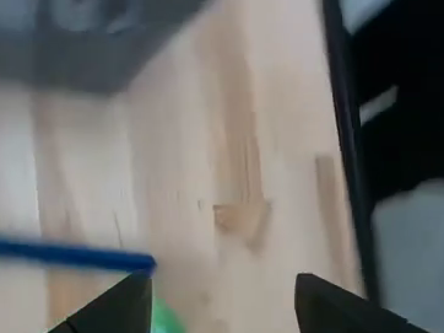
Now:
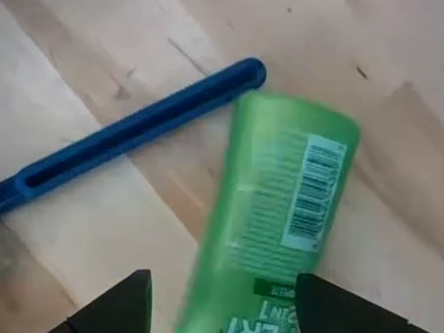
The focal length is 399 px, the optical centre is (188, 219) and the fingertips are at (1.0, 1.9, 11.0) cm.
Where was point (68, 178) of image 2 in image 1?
out of view
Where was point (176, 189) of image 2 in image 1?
[58, 302]
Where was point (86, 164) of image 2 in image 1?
[15, 254]
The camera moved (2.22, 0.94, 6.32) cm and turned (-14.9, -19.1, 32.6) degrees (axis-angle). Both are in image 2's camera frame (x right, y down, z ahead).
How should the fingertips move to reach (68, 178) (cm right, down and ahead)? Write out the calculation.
In image 1: out of view, so can't triangulate
Estimated depth ~ 12.7 cm
Right of the camera = (x - centre x) * depth / focal length = (68 - 188) * 12.7 / 399 = -3.8 cm
Down from the camera = (y - centre y) * depth / focal length = (178 - 219) * 12.7 / 399 = -1.3 cm
From the fingertips = (right, down, depth) - fingertips = (-3.8, -1.3, 12.7) - (1.0, 1.9, 11.0) = (-4.8, -3.2, 1.7) cm
Between the fingers? no
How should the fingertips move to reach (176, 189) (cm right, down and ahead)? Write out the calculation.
In image 1: (58, 302)
Lens distortion: small
Without the rotation = (58, 302) rotated by (14.9, 19.1, -32.6) degrees = (223, 217)
Shift in x = 223 - 176 = 47 px
Pixels from centre = 223 - 188 = 35 px
Depth = (focal length * move right - pixels from centre * move ahead) / shift = (399 * 2.22 - 35 * 6.32) / 47 = (885.78 - 221.2) / 47 = 664.58 / 47 = 14.1 cm
Right of the camera = (x - centre x) * depth / focal length = (176 - 188) * 14.1 / 399 = -0.4 cm
Down from the camera = (y - centre y) * depth / focal length = (189 - 219) * 14.1 / 399 = -1.1 cm
From the fingertips = (right, down, depth) - fingertips = (-0.4, -1.1, 14.1) - (1.0, 1.9, 11.0) = (-1.4, -3.0, 3.1) cm
Between the fingers? no
